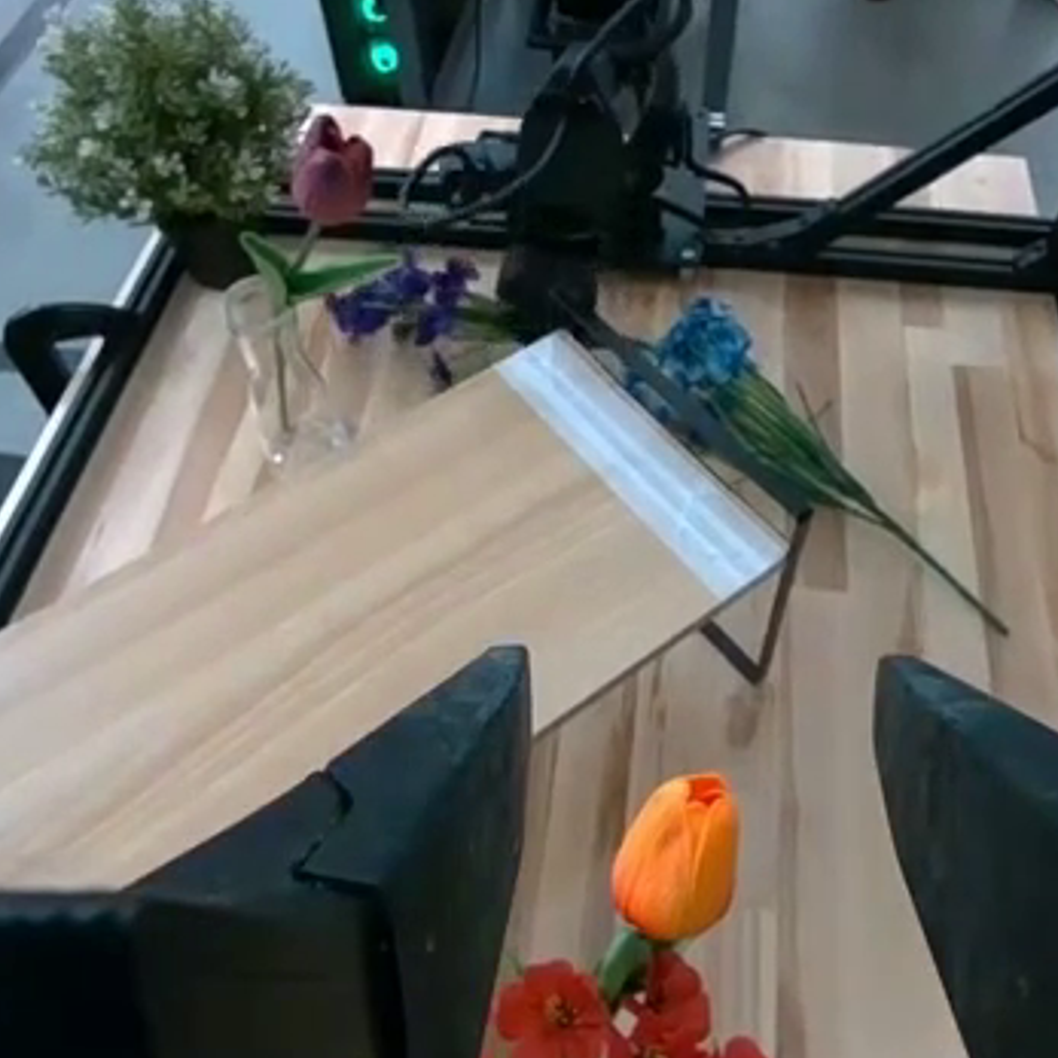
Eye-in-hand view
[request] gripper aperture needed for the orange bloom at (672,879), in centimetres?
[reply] 3.6
